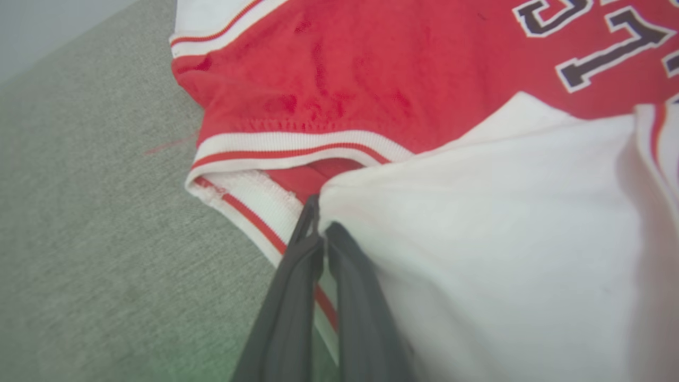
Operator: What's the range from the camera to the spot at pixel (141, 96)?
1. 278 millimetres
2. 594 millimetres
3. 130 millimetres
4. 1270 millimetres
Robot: 3
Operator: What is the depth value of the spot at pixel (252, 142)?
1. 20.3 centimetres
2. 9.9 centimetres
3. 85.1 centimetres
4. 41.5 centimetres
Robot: 2
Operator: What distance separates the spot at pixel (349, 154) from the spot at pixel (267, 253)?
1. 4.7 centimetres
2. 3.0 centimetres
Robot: 1
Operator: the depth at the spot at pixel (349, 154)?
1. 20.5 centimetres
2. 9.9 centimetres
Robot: 2
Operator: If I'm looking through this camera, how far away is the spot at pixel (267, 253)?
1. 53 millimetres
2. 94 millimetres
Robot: 2
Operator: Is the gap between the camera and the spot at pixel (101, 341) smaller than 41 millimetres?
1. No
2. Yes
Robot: 1
